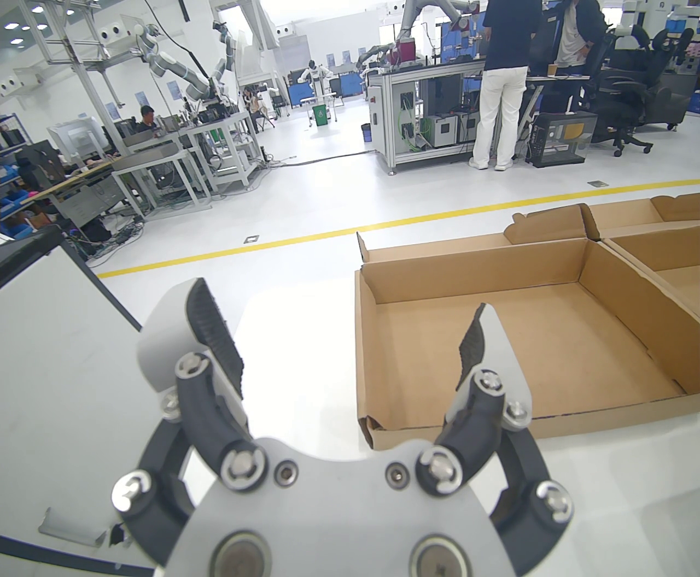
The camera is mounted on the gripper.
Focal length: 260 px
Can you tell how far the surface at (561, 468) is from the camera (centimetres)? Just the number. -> 20.6
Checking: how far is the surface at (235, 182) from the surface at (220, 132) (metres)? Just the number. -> 0.644
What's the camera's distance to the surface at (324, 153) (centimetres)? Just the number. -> 385.6
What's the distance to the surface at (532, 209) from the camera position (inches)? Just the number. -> 76.0
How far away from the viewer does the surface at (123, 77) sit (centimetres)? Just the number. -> 372.3
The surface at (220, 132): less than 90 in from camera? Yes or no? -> No
